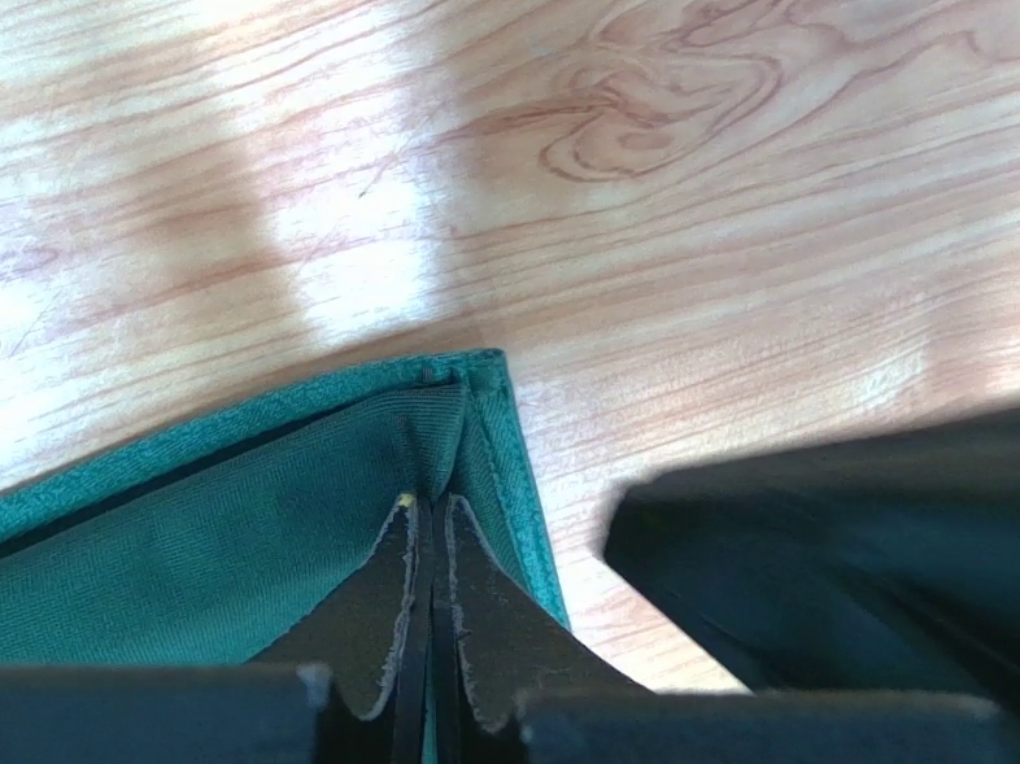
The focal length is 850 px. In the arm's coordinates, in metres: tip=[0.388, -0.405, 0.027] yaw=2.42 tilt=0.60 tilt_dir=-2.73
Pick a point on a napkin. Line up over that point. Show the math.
Napkin: pixel (181, 575)
Where the gripper would land: (418, 490)
Offset right in the picture ≈ -0.043 m
Offset up in the picture ≈ -0.011 m
Picture right, in the arm's axes = (cos(yaw), sin(yaw)) = (cos(2.42), sin(2.42)) = (-0.751, 0.661)
Picture up, in the arm's axes = (-sin(yaw), cos(yaw)) = (-0.661, -0.751)
Move = offset right × picture right + offset up × picture up = -0.043 × (-0.751, 0.661) + (-0.011) × (-0.661, -0.751) = (0.040, -0.020) m
Target = tip + move = (0.388, -0.405) + (0.040, -0.020) = (0.428, -0.425) m
Length of the move = √(0.040² + (-0.020)²) = 0.045 m
Lined up before moving (within 0.02 m)? 0.045 ≥ 0.02, so no
